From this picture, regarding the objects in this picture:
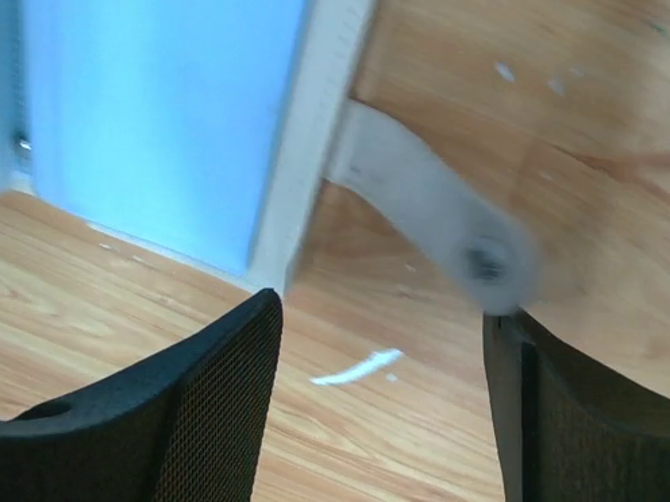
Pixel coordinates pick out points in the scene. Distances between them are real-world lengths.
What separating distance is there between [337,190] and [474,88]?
4.3 centimetres

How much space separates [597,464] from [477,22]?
8.8 cm

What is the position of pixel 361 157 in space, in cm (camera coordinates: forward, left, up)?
(13.7, -0.7, 2.2)

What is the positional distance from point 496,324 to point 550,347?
0.025 m

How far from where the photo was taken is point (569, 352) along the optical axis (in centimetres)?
9.7

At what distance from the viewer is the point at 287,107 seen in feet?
0.436

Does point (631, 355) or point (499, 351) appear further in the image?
point (631, 355)

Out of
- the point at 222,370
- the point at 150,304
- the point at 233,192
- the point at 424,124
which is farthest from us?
the point at 150,304

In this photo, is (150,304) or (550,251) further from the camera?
(150,304)

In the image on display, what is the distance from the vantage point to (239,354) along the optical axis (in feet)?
0.374

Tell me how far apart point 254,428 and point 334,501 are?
112mm

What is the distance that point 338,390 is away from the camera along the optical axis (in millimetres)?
186

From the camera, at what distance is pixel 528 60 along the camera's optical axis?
11.4cm

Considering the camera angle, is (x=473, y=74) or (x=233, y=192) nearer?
(x=473, y=74)

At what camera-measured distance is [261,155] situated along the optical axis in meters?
0.141

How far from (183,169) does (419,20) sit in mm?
68

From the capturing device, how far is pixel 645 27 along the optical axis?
4.08 inches

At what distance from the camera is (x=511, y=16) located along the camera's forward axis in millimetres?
110

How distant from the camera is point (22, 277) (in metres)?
0.200

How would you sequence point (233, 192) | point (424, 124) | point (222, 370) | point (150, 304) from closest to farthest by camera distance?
point (222, 370) → point (424, 124) → point (233, 192) → point (150, 304)

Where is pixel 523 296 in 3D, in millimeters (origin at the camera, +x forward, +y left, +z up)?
(146, -49, -12)

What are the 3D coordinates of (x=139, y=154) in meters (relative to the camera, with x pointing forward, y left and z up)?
(0.147, 0.047, 0.024)
